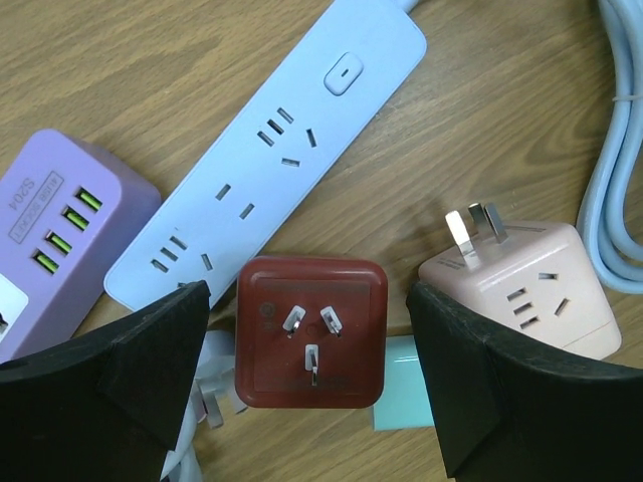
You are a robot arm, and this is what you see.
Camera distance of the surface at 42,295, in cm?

15.8

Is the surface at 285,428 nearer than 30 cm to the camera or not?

Yes

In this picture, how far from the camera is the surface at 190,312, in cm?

13.2

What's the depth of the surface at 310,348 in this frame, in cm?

14.4

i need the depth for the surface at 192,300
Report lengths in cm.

13.4

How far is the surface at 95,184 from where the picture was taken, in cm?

15.6

